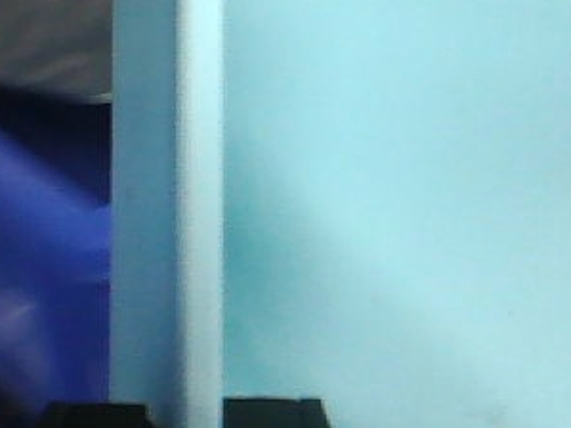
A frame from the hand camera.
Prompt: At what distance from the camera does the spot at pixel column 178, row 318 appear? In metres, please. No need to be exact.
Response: Roughly 0.11 metres from the viewpoint.

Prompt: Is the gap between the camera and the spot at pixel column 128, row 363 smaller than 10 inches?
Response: yes

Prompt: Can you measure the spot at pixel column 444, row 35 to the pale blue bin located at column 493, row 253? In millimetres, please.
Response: Straight line: 52 millimetres.

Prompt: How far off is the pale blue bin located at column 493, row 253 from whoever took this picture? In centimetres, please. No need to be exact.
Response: It's about 21 centimetres away.

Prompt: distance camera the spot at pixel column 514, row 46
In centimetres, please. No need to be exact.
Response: 22 centimetres.

